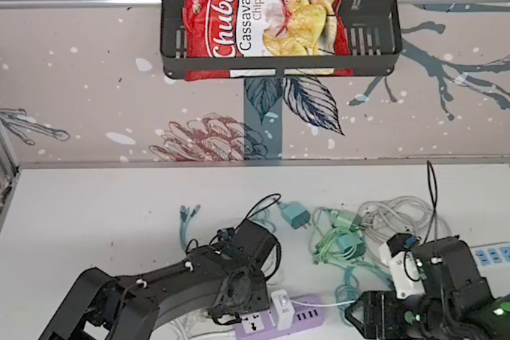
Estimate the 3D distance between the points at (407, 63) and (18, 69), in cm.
79.7
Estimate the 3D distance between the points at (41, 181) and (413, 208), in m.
0.837
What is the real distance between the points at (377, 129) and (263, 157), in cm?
26.9
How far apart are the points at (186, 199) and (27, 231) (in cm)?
34.8
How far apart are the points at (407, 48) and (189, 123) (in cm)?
48.6
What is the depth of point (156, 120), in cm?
121.3
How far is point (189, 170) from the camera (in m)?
1.298
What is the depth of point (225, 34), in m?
0.907
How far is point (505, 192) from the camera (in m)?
1.230
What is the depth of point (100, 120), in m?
1.220
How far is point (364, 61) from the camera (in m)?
0.963
